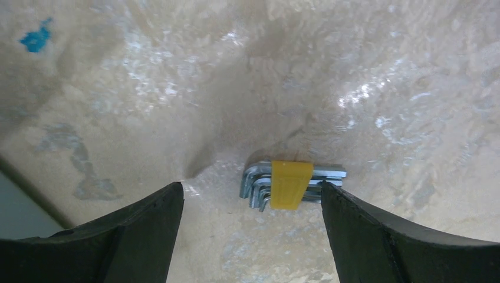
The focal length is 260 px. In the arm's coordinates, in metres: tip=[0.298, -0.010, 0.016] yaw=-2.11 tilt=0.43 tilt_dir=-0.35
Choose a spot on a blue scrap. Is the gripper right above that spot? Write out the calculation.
Blue scrap: at (35, 39)
Spot straight below the gripper: (252, 185)
Offset right in the image ≈ -0.108 m
Offset up in the image ≈ 0.082 m
Image right, in the arm's axes = (cos(yaw), sin(yaw)) = (cos(-2.11), sin(-2.11)) = (-0.513, -0.858)
Image up, in the arm's axes = (-sin(yaw), cos(yaw)) = (0.858, -0.513)
Move = offset right × image right + offset up × image up = -0.108 × (-0.513, -0.858) + 0.082 × (0.858, -0.513) = (0.126, 0.051) m
Target = tip + move = (0.298, -0.010) + (0.126, 0.051) = (0.424, 0.041) m
Length of the move = √(0.126² + 0.051²) = 0.136 m
Lined up (within 0.02 m)? 0.136 ≥ 0.02, so no
